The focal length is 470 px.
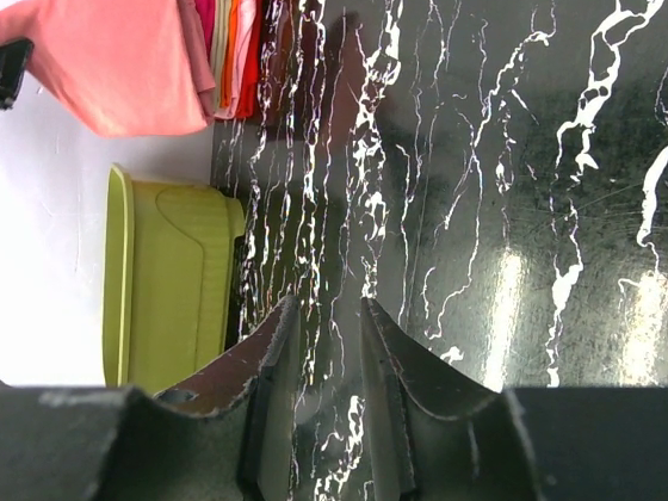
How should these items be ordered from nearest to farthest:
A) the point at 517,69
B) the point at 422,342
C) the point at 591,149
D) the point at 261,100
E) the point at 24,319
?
the point at 591,149 < the point at 517,69 < the point at 422,342 < the point at 261,100 < the point at 24,319

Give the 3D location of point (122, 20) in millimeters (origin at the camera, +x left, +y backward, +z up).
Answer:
(268, -582, 291)

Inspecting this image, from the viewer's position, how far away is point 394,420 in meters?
0.074

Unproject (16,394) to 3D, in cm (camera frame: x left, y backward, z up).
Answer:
(2.4, -3.4, -1.1)

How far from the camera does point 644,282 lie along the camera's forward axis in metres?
0.224

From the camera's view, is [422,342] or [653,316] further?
[422,342]

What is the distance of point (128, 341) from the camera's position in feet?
2.044

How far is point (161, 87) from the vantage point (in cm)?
59.6

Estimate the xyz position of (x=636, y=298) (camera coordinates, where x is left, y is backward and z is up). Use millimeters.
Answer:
(-149, -228, -24)

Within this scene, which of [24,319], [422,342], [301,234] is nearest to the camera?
[422,342]

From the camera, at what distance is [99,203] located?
83.3 centimetres

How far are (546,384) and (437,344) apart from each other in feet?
0.301

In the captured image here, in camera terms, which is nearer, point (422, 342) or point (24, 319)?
point (422, 342)

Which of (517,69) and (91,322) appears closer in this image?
(517,69)

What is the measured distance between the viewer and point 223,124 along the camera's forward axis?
80.0 cm

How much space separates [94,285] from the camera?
85.7 cm

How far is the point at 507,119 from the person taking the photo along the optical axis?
29.5 centimetres

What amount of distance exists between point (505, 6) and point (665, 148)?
14.2 centimetres

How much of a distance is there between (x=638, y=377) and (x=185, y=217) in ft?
1.835

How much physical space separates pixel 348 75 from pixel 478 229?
0.747ft

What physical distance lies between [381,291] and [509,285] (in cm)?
13.6

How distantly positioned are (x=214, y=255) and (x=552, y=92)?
1.700 ft

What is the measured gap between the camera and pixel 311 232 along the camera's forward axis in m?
0.517
